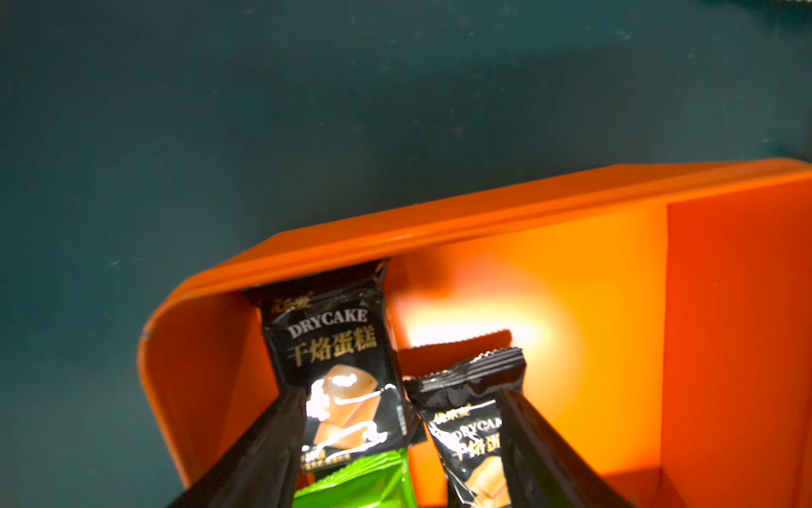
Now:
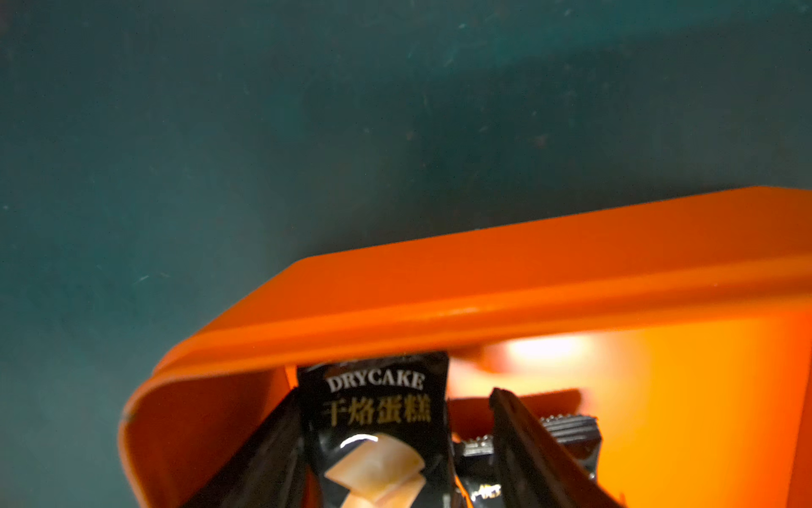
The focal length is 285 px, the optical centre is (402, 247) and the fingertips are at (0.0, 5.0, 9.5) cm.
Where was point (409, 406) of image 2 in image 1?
[358, 337]
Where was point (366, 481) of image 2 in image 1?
[333, 407]
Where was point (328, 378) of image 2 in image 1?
[289, 327]
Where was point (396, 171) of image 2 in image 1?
[347, 159]
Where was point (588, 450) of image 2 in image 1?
[516, 375]
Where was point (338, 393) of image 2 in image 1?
[299, 338]
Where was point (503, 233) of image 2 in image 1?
[434, 206]
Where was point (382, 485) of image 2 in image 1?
[346, 409]
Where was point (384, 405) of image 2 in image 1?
[338, 341]
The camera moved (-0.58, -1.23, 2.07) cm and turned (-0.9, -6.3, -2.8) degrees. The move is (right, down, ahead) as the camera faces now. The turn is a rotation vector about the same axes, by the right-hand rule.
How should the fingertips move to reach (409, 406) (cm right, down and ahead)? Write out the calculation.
Match in image 1: (358, 337)
Lens distortion: small
Corrected for the turn = (358, 337) rotated by (0.9, 6.3, 2.8) degrees = (386, 330)
Shift in y = 330 - 406 = -76 px
Pixels from centre = 330 - 247 = 83 px
Depth = (focal length * move down - pixels from centre * move ahead) / shift = (285 * (-1.23) - 83 * 2.07) / (-76) = (-350.55 - 171.81) / (-76) = -522.36 / (-76) = 6.9 cm
Right of the camera ≈ 0.2 cm
Down from the camera ≈ 3.6 cm
From the fingertips = (right, down, depth) - fingertips = (0.2, 3.6, 6.9) - (0.0, 5.0, 9.5) = (0.2, -1.4, -2.6) cm
Would closing now pinch that exact spot? no
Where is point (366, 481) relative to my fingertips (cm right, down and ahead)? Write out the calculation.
Match in image 1: (333, 407)
Lens distortion: small
Corrected for the turn = (333, 407) rotated by (0.9, 6.3, 2.8) degrees = (359, 395)
Shift in y = 395 - 481 = -86 px
Pixels from centre = 395 - 247 = 148 px
Depth = (focal length * move down - pixels from centre * move ahead) / shift = (285 * (-1.23) - 148 * 2.07) / (-86) = (-350.55 - 306.36) / (-86) = -656.91 / (-86) = 7.6 cm
Right of the camera ≈ -1.0 cm
Down from the camera ≈ 5.9 cm
From the fingertips = (right, down, depth) - fingertips = (-1.0, 5.9, 7.6) - (0.0, 5.0, 9.5) = (-1.0, 0.9, -1.9) cm
Would closing now pinch that exact spot? yes
